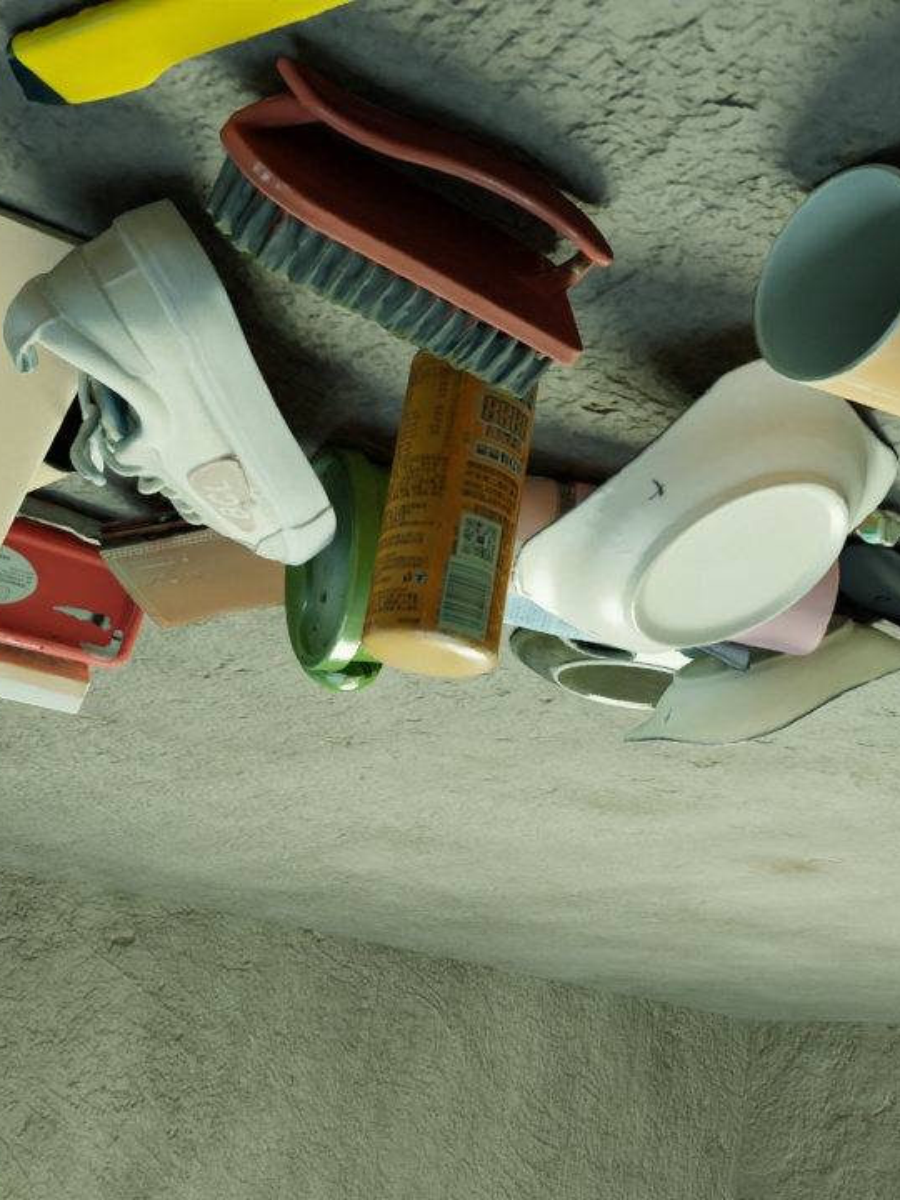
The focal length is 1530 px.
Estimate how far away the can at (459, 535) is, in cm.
66.0
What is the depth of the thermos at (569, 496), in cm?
79.6
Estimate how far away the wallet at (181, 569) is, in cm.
90.8
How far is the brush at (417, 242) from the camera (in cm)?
54.5
